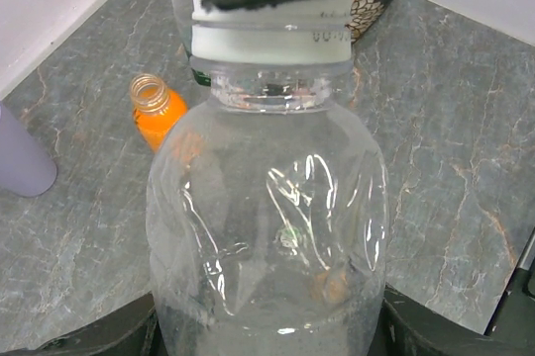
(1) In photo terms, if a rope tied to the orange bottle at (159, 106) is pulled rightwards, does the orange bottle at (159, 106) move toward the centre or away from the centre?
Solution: toward the centre
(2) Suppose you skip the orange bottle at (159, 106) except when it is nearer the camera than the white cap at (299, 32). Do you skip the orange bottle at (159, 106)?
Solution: yes
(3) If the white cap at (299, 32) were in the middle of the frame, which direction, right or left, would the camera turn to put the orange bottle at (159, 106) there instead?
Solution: left
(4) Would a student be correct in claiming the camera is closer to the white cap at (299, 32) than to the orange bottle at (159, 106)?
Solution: yes
